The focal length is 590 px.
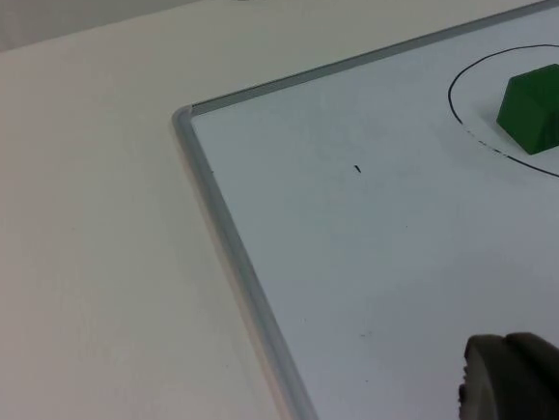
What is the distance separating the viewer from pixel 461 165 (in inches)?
20.45

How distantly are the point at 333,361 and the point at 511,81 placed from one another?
0.932 feet

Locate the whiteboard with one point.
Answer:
(347, 262)

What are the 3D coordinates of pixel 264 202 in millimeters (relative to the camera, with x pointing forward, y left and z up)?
(509, 13, 7)

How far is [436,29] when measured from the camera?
66.3 centimetres

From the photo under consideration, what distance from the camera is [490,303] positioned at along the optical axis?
42.8 cm

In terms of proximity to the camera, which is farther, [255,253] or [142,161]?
[142,161]

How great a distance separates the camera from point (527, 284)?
0.44 metres

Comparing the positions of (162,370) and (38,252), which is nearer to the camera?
(162,370)

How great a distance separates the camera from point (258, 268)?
46.3 cm

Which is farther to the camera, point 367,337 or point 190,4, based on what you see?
point 190,4

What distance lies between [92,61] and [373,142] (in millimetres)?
339

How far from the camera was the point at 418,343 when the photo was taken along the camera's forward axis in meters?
0.41

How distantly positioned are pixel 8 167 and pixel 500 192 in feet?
1.46

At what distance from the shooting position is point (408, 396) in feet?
1.27

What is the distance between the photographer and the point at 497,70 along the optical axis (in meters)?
0.60

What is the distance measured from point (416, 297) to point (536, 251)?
0.333 feet

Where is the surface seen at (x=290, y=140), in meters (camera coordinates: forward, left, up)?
(0.559, -0.010, 0.066)
